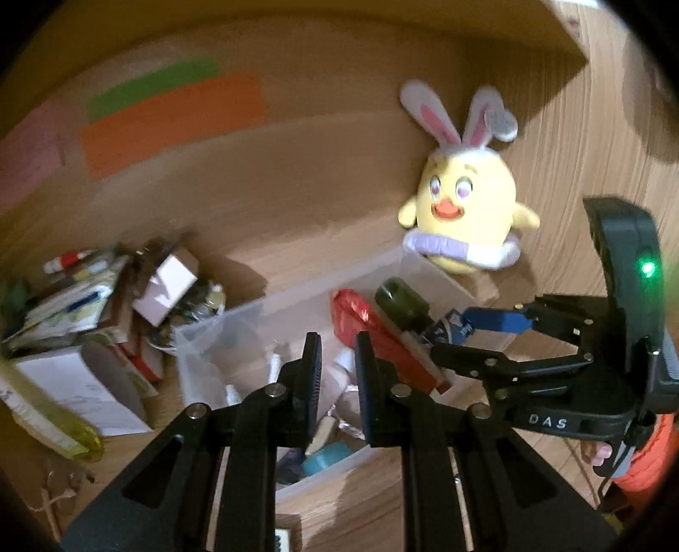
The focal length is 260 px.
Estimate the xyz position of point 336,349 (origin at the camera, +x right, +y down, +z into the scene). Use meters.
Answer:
(-0.003, 0.077, 0.269)

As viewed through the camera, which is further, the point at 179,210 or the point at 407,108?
the point at 407,108

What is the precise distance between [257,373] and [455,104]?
0.473 metres

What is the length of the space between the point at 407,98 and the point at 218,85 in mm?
235

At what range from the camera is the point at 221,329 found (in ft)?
0.726

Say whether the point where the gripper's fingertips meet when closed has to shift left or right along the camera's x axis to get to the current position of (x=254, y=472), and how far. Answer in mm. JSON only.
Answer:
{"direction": "left", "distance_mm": 20}

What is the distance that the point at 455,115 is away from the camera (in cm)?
33.3

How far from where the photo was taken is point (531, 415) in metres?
0.084

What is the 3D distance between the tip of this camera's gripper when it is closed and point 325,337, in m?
0.155

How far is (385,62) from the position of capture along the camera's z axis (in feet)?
0.825

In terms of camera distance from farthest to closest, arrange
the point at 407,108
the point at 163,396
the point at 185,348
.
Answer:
the point at 407,108 > the point at 163,396 > the point at 185,348

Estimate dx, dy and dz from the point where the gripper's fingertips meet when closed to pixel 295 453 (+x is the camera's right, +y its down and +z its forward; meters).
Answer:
(-0.033, 0.099, 0.032)

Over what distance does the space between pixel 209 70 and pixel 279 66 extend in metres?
0.075

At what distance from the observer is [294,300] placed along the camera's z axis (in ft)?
0.815

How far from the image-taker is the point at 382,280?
0.991 ft

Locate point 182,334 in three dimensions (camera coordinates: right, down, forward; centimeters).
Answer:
(-14.0, 5.3, 19.9)

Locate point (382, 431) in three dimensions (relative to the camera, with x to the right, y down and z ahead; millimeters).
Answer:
(12, 45, 65)

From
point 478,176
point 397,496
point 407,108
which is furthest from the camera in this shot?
point 407,108

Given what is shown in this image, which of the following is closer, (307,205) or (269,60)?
(269,60)

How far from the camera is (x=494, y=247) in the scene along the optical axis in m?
0.281

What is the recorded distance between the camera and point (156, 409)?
207 millimetres

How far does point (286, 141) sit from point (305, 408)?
277 millimetres

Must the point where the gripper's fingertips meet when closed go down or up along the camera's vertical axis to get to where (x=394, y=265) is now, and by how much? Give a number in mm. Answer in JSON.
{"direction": "up", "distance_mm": 47}

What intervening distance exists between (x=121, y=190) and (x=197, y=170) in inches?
3.64

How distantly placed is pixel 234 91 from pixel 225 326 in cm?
23.8

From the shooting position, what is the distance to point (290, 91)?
23.2cm

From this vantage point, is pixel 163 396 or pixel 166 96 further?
pixel 163 396
